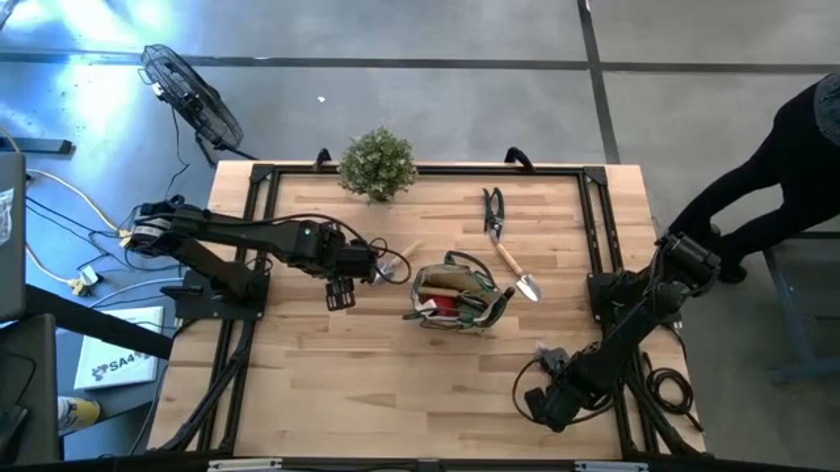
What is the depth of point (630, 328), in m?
0.67
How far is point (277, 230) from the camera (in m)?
0.68
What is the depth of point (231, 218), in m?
0.67
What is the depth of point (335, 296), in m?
0.84
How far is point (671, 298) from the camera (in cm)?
63.7
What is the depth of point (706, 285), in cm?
64.5
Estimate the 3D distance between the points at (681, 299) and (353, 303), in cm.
57.0
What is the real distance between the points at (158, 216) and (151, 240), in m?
0.04
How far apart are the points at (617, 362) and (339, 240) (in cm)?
51.3
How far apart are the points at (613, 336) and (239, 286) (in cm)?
74.9
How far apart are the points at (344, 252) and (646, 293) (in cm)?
49.6
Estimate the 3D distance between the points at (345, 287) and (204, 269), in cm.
27.6
